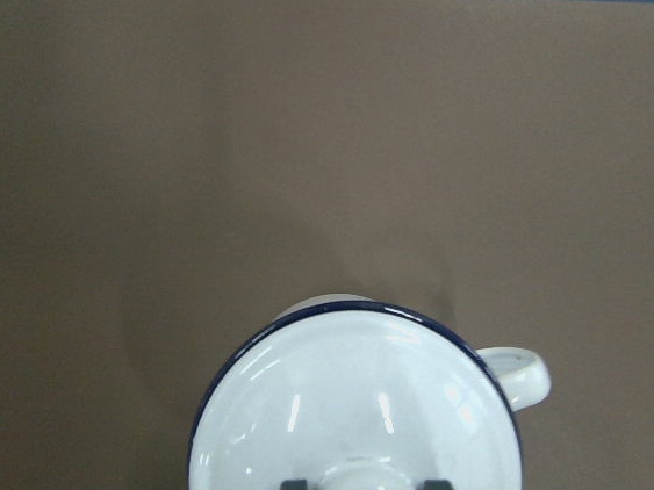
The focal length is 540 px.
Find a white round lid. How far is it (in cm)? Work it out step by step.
Location: (347, 410)
Opposite edges: (203, 400), (504, 400)
Span in the image = 504 - 203 = 301 px
True span: about 10.2 cm
Distance from the camera = focal length * true span / span in the image = 540 * 10.2 / 301 = 18.3 cm
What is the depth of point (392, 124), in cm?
28.4
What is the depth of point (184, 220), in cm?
27.9
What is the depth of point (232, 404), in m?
0.177
